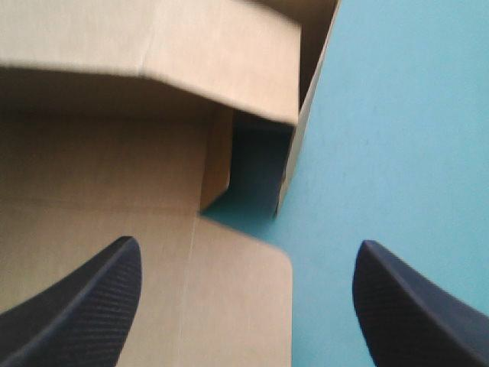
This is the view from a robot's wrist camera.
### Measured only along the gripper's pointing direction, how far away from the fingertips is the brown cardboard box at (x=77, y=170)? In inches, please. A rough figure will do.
approx. 10 inches

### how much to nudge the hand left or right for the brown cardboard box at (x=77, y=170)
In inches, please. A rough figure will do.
7 inches to the left

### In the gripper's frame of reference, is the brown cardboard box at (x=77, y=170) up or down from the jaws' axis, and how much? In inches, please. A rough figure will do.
3 inches down

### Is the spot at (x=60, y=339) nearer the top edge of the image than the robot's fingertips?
no

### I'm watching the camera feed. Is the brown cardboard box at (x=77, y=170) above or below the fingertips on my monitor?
above

